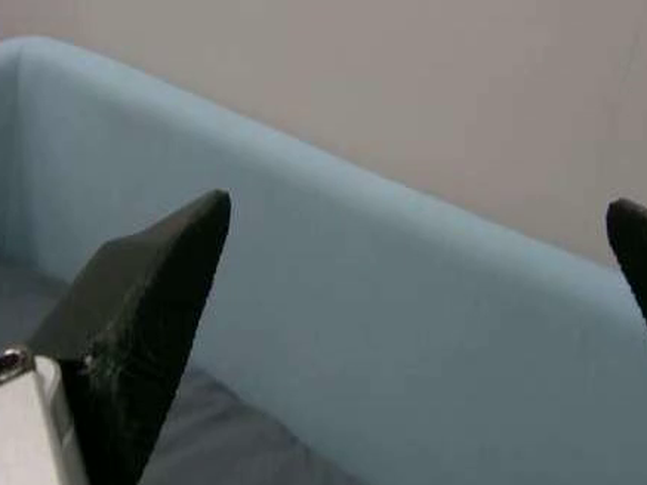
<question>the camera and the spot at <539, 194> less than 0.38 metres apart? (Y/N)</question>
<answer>N</answer>
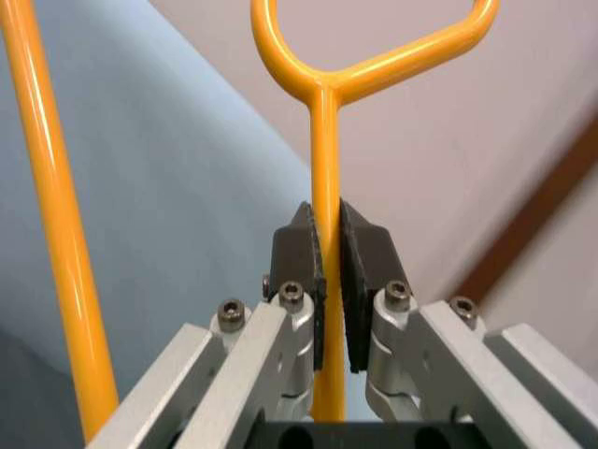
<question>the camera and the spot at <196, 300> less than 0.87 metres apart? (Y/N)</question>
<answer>Y</answer>
